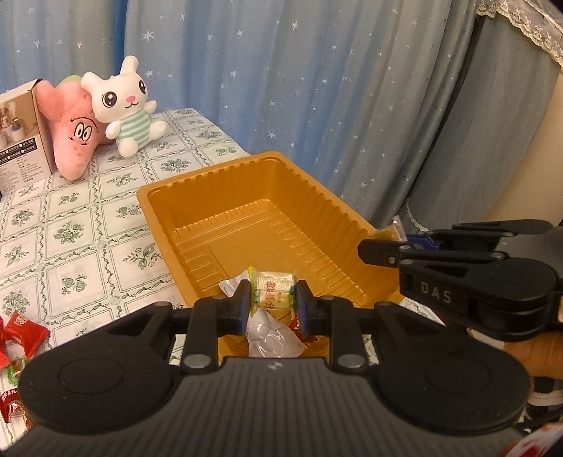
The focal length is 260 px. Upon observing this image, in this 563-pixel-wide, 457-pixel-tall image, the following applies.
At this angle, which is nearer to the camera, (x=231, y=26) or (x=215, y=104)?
(x=231, y=26)

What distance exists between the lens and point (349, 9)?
59.8 cm

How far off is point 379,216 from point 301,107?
773 mm

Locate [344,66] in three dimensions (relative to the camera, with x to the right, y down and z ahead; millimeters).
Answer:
(237, -532, 760)

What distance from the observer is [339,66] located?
755mm

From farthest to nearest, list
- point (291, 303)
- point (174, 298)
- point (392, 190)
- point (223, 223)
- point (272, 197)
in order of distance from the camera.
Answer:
point (392, 190), point (272, 197), point (223, 223), point (174, 298), point (291, 303)

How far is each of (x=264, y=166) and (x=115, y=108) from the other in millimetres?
288

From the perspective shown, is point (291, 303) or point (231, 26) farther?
point (231, 26)

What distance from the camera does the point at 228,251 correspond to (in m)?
0.316

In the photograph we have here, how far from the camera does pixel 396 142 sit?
0.954 metres

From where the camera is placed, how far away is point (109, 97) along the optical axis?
1.148 ft

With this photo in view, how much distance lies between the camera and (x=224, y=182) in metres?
0.344

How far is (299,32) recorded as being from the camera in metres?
0.611

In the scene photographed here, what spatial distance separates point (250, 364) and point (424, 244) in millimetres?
165

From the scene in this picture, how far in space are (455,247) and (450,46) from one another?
1.026 meters

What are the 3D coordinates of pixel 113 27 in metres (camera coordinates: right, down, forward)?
(-0.375, -0.455, 0.394)

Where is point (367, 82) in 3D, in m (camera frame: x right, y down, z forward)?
(0.342, -0.518, 0.831)

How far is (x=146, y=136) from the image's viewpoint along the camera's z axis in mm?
441

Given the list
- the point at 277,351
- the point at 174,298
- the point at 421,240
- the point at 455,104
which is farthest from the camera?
the point at 455,104

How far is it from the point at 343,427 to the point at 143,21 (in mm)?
710

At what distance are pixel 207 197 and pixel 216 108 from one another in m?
0.508

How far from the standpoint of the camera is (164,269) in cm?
28.1

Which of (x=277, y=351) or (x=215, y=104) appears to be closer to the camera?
(x=277, y=351)
